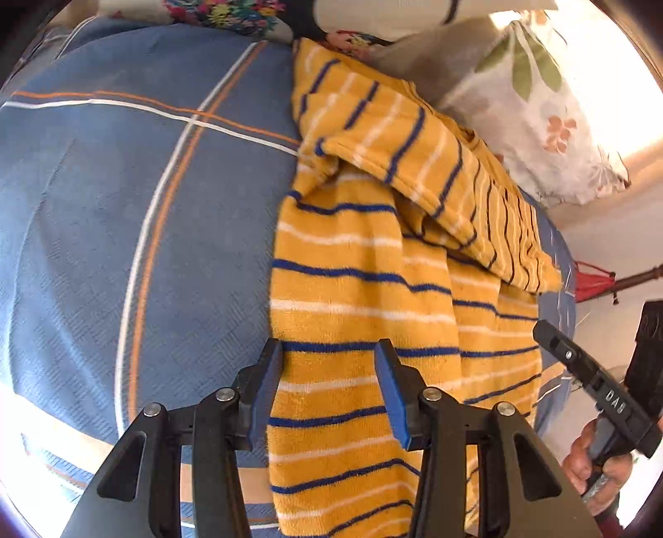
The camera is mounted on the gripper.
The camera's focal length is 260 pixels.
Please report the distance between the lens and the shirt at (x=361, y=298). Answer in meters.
Measured from the camera, the shirt at (x=361, y=298) is 0.137 meters away.
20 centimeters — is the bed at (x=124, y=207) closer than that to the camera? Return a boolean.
True
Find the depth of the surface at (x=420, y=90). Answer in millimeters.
Along the camera's viewing axis, the surface at (x=420, y=90) is 279 millimeters out.
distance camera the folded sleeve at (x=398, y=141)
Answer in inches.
In this image, the depth of the folded sleeve at (x=398, y=141) is roughly 5.6 inches.
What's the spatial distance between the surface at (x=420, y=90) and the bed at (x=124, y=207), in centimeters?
The segment joining the surface at (x=420, y=90) and the bed at (x=124, y=207) has a length of 38.2 centimeters.
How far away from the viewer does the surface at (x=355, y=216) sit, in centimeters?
Relative to the camera, the surface at (x=355, y=216) sits at a depth of 14.4 centimeters.
